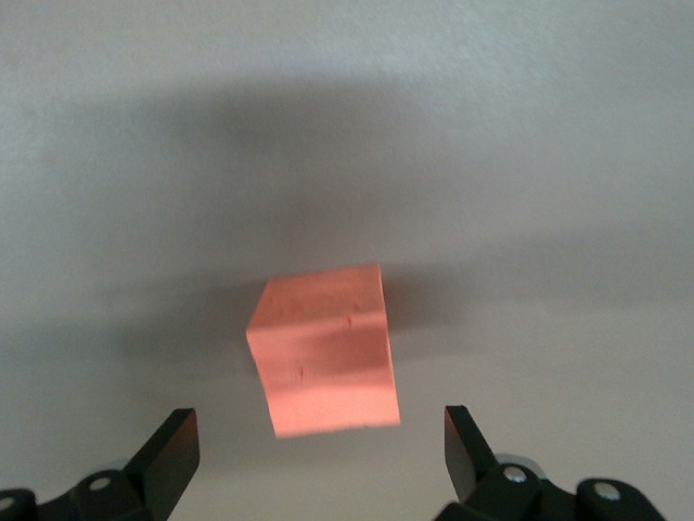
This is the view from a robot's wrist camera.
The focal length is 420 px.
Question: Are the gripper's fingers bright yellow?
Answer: No, they're black.

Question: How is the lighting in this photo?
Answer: The light is dim and uneven, with soft shadows falling across the surface.

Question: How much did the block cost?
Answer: Can't tell from the photo.

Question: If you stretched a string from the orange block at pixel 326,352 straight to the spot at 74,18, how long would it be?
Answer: 192 mm

